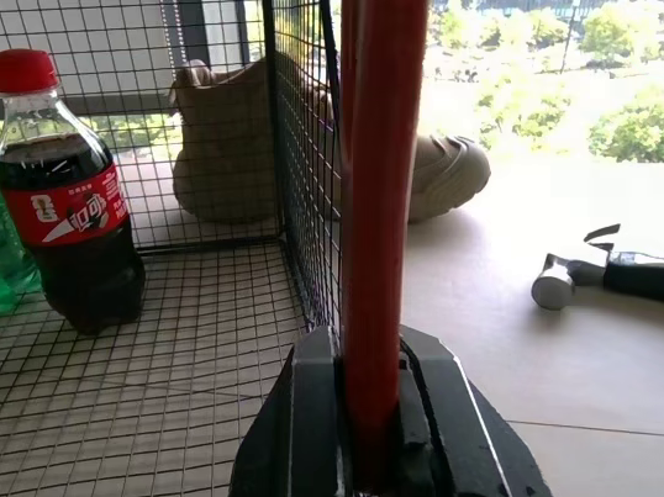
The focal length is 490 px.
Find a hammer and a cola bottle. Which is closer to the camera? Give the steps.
Hammer: pixel (633, 278), depth ≈ 32.1 cm
Cola bottle: pixel (63, 197), depth ≈ 25.2 cm
Compare the depths: 25.2 < 32.1
Answer: cola bottle
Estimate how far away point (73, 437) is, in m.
0.24
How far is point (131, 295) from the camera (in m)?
0.31
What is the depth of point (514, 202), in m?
0.46
